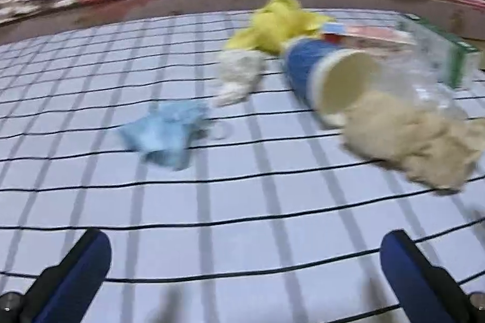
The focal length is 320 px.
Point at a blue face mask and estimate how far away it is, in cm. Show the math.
Location: (164, 131)
Edges: (145, 160), (179, 99)
Span in the image = √((179 − 145)² + (160 − 99)²) = 70 px
Real span ≈ 5.5 cm
Distance from the camera = focal length × real span ÷ span in the image = 320 × 5.5 ÷ 70 = 25.1 cm
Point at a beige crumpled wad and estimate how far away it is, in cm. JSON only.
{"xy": [420, 139], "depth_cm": 20.0}
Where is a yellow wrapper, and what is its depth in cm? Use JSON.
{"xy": [278, 24], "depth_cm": 36.6}
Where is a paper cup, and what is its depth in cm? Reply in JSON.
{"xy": [331, 83], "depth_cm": 24.0}
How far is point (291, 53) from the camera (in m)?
0.292
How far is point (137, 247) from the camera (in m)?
0.180
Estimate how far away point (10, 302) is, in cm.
6.1
